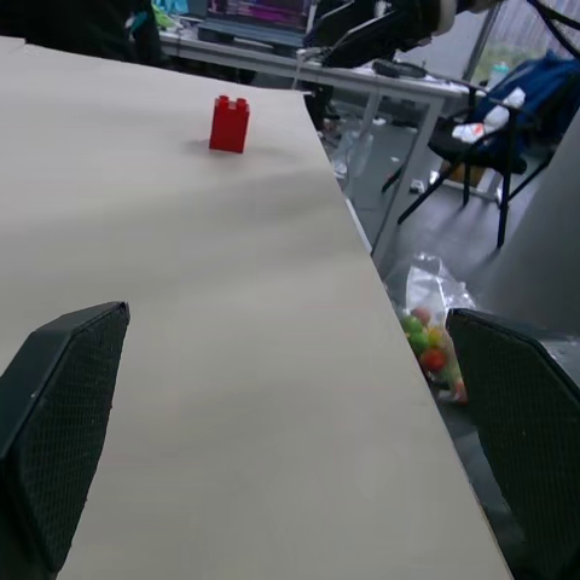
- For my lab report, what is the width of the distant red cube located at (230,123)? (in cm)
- about 2.8 cm
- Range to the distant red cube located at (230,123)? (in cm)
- about 37.0 cm
